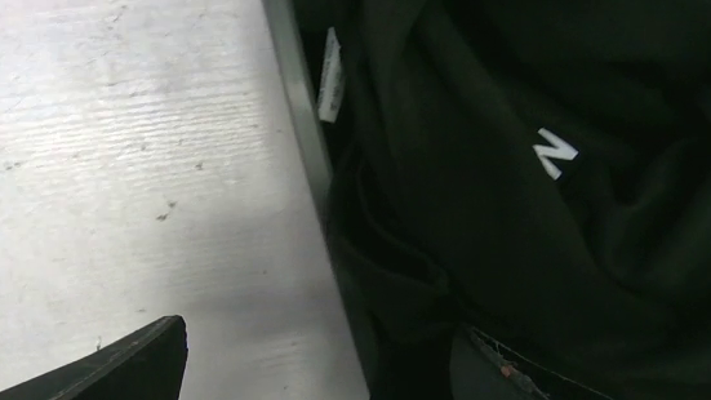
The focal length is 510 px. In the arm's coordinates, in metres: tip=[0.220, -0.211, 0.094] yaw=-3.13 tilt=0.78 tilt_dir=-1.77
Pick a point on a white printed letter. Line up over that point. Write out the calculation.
White printed letter: at (555, 152)
Going straight down, the gripper lands at: (288, 290)
Gap right in the image ≈ 0.059 m
Gap up in the image ≈ 0.051 m
Image right, in the arm's axes = (cos(yaw), sin(yaw)) = (cos(-3.13), sin(-3.13)) = (-1.000, -0.012)
Image up, in the arm's axes = (-sin(yaw), cos(yaw)) = (0.012, -1.000)
Move = gap right × image right + gap up × image up = 0.059 × (-1.000, -0.012) + 0.051 × (0.012, -1.000) = (-0.058, -0.052) m
New position = tip + move = (0.220, -0.211) + (-0.058, -0.052) = (0.162, -0.263) m
Distance to move = √((-0.058)² + (-0.052)²) = 0.078 m
Lined up to begin with (within 0.02 m)? 0.078 ≥ 0.02, so no
